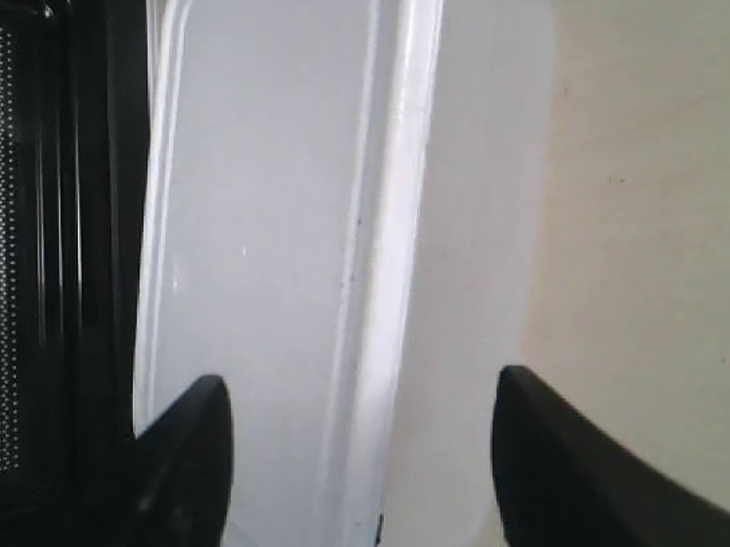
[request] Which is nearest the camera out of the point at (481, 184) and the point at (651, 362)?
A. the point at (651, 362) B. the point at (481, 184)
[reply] A
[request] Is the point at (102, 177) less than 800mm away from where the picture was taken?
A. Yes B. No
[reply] A
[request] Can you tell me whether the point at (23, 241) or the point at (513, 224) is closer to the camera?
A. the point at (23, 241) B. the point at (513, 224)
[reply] B
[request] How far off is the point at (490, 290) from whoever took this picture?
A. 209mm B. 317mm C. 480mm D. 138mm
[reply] A
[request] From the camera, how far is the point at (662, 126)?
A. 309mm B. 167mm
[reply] B
